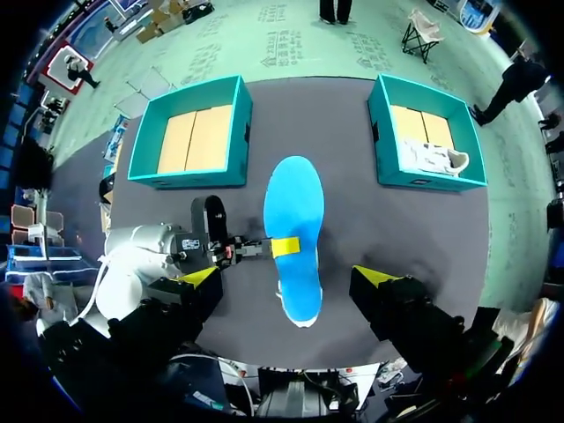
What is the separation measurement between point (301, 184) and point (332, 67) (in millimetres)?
1763

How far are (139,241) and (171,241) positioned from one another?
64 millimetres

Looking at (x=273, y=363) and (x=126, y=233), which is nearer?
(x=126, y=233)

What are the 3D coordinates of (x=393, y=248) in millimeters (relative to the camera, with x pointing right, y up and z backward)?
(309, -132, -463)

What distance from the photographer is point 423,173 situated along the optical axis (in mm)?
347

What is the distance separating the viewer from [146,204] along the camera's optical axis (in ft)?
1.86

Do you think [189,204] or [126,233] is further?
[189,204]

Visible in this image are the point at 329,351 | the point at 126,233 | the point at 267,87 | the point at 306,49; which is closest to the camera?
the point at 126,233

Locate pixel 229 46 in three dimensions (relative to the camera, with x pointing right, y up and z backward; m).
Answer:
(-0.699, 1.938, -1.627)

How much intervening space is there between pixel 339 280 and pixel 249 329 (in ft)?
1.03

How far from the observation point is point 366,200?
489 mm

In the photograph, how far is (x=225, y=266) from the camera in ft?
0.80

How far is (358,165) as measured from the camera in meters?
0.50

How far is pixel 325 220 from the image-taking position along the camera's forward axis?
0.49 m

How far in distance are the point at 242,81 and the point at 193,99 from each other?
199 millimetres

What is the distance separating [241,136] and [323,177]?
0.829 feet

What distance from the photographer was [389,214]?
18.77 inches

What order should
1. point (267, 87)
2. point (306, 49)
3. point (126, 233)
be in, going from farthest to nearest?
point (306, 49)
point (267, 87)
point (126, 233)

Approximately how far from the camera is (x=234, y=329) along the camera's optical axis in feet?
1.58

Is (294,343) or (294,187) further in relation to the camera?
(294,343)

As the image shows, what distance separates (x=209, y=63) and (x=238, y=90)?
77.77 inches

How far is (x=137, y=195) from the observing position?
22.84 inches

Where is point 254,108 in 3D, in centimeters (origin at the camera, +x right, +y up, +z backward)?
(-10.6, 31.4, -56.2)
